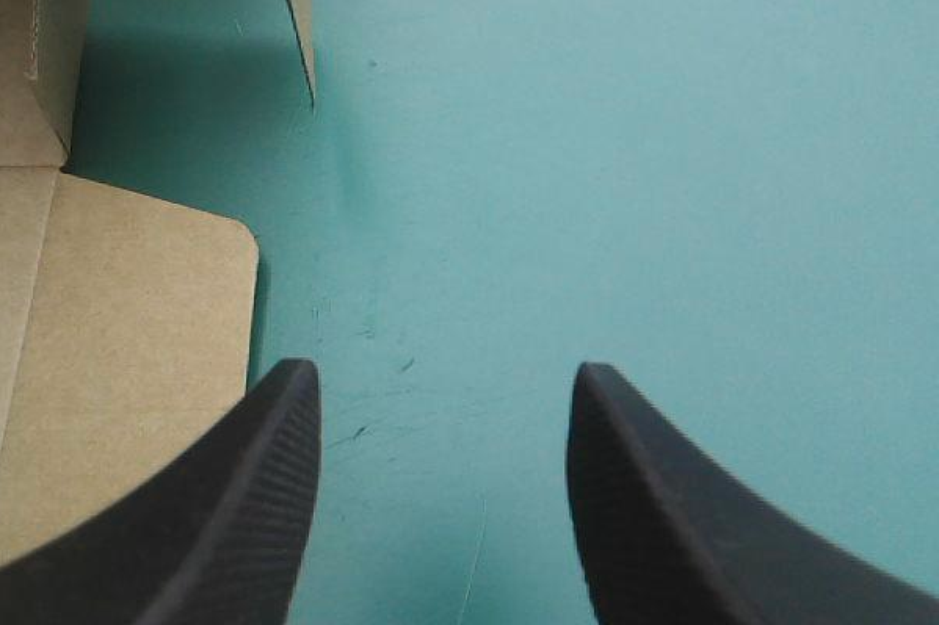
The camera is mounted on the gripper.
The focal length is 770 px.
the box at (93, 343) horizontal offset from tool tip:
5.6in left
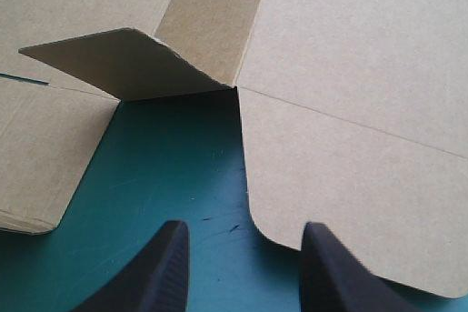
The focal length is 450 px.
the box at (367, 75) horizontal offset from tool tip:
3.5in right
